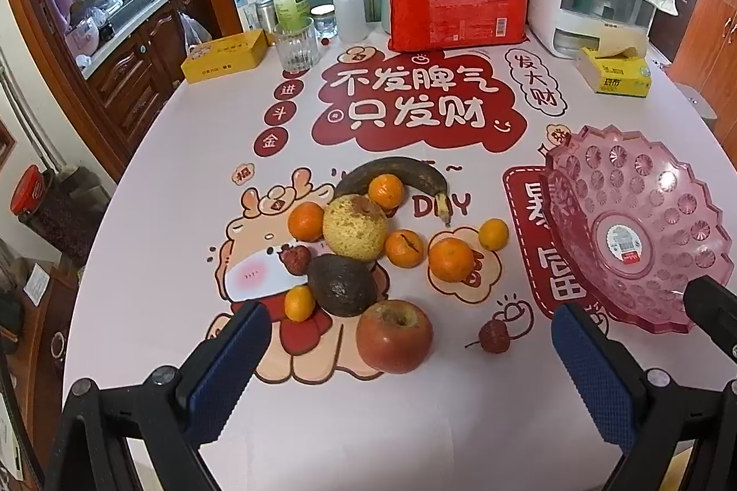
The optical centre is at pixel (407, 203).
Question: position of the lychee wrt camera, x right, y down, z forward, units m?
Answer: [0.078, 0.116, 0.287]

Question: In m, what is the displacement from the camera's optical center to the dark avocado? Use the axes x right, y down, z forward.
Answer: [-0.061, 0.071, 0.304]

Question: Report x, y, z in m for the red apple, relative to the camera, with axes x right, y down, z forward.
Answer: [-0.012, 0.105, 0.266]

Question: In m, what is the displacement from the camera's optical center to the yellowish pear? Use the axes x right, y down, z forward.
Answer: [-0.051, 0.018, 0.324]

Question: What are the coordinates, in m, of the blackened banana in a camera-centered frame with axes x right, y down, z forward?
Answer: [-0.017, -0.044, 0.403]

